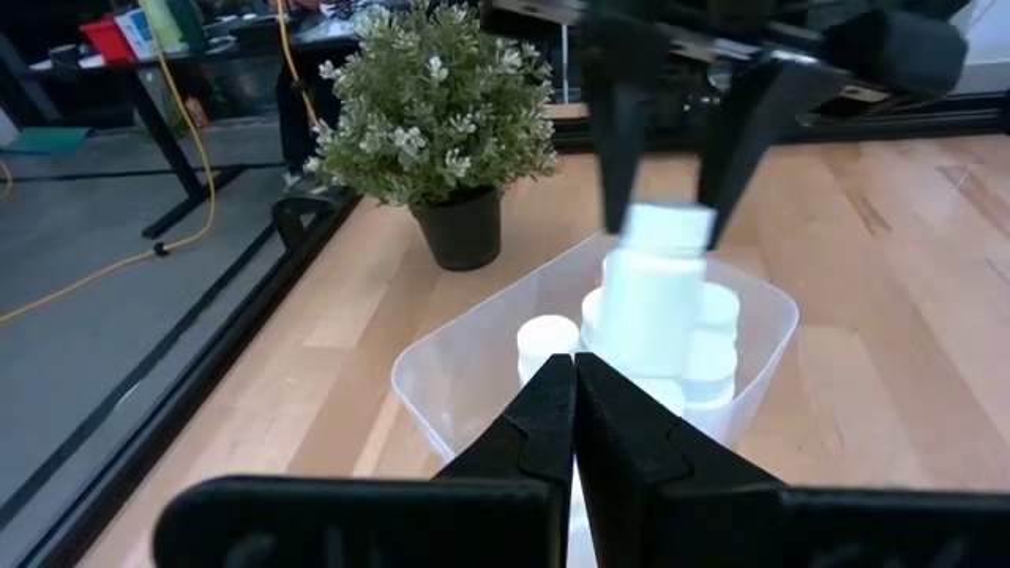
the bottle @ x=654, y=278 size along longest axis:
72 millimeters.
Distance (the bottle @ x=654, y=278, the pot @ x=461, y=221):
251 millimeters.
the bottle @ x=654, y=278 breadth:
39 millimeters.
